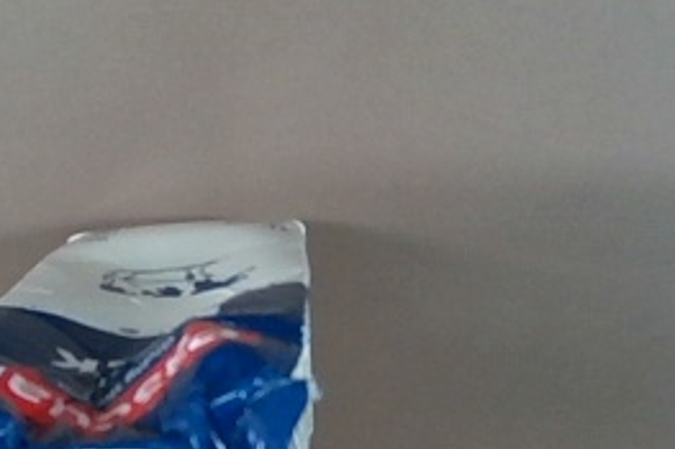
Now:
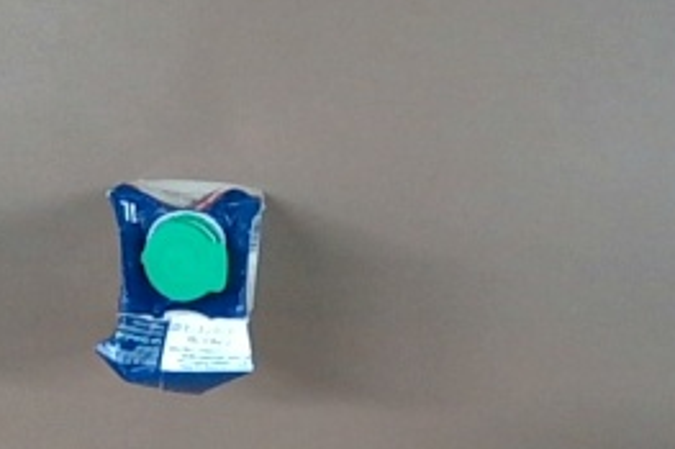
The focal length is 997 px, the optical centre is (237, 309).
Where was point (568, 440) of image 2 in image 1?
out of view
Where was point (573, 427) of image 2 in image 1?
out of view
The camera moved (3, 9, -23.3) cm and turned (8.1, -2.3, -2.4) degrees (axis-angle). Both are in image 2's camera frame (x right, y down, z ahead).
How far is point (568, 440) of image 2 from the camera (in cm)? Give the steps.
Match in image 1: out of view, so can't triangulate
Depth by eye ≈ 59.0 cm
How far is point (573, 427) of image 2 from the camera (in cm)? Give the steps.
Match in image 1: out of view, so can't triangulate
Depth by eye ≈ 58.9 cm
